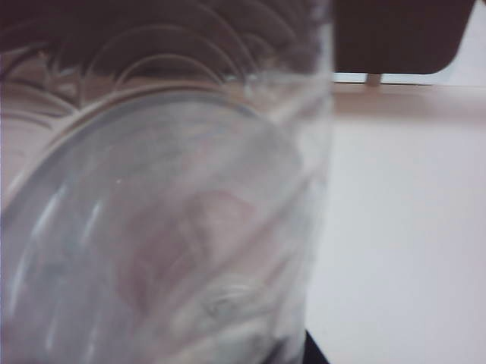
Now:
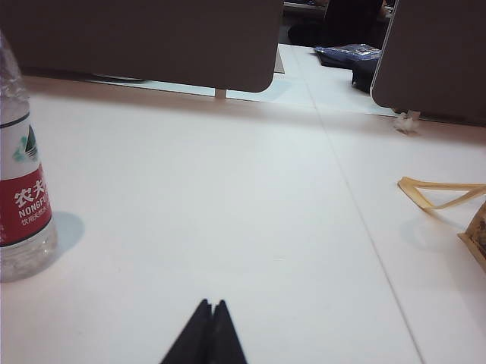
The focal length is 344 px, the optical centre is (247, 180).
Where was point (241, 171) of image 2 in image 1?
[466, 240]
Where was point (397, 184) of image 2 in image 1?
out of view
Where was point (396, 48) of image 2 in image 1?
out of view
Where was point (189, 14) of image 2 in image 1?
out of view
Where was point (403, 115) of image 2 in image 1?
out of view
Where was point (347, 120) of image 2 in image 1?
out of view
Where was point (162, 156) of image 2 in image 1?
[336, 212]
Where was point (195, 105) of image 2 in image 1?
[346, 103]
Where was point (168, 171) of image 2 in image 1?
[356, 245]
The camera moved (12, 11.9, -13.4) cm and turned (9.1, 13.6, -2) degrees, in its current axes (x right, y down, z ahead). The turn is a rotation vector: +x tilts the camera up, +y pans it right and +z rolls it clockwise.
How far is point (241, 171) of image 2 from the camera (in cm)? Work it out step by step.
In image 1: (466, 240)
Lens distortion: small
Corrected for the turn = (466, 240) rotated by (-9.1, -13.6, 2) degrees = (368, 294)
Parallax in x = 368 - 241 = 127 px
Pixels from centre = 368 - 247 = 121 px
Depth = (focal length × move right - pixels from centre × move ahead) / parallax = (344 × 12 - 121 × (-13.4)) / 127 = (4128 - (-1621.4)) / 127 = 5749.4 / 127 = 45.3 cm
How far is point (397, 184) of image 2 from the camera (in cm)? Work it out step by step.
In image 1: out of view, so can't triangulate
Depth by eye ≈ 47.7 cm
